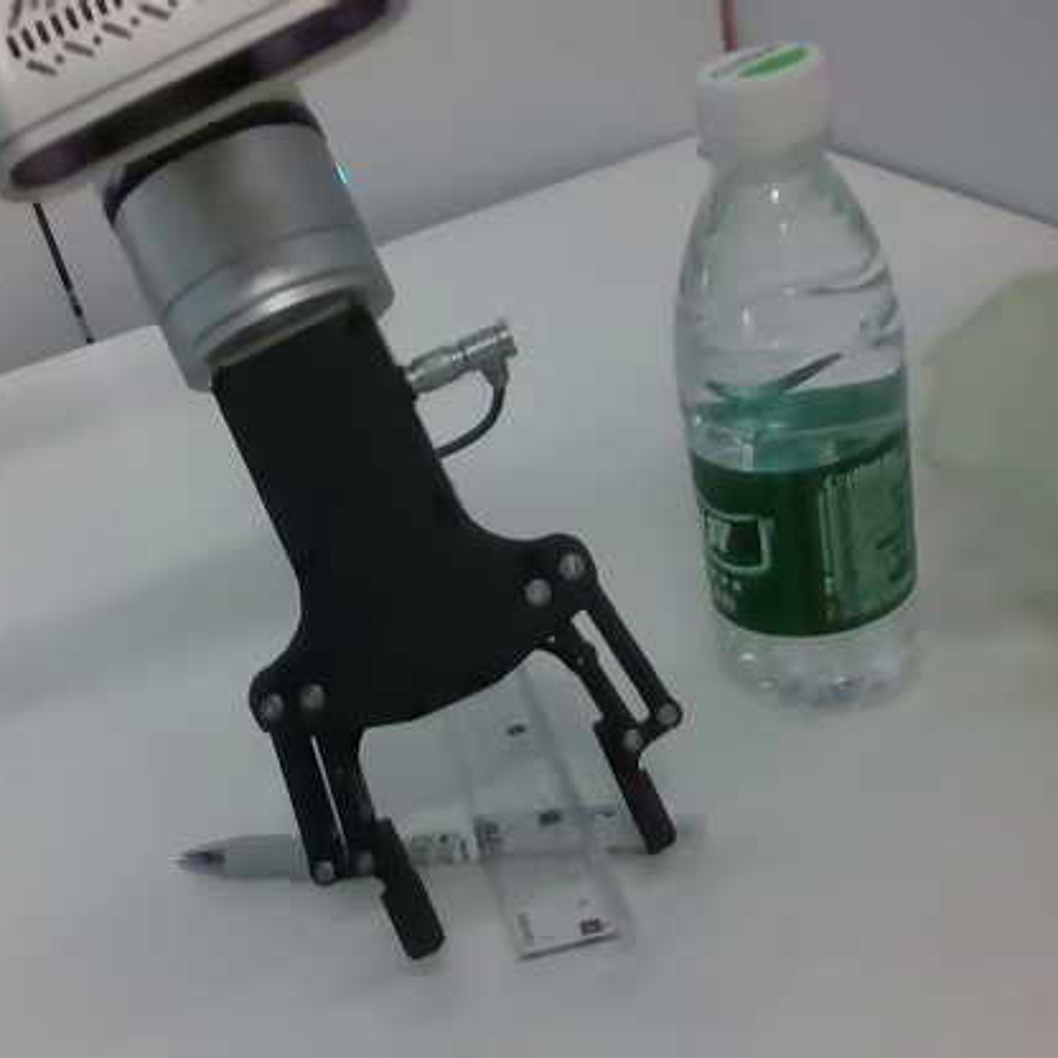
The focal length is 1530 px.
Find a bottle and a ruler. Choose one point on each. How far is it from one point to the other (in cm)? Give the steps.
Bottle: at (789, 329), depth: about 38.5 cm
Ruler: at (530, 815), depth: about 42.9 cm
Gap in the image plane: about 14.2 cm
Depth gap = 42.9 - 38.5 = 4.4 cm
Total distance = sqrt(gap in the image plane^2 + depth gap^2) = sqrt(14.2^2 + 4.4^2) = 14.9 cm
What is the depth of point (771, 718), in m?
0.45
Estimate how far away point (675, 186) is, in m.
0.84
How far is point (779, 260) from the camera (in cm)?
38.1
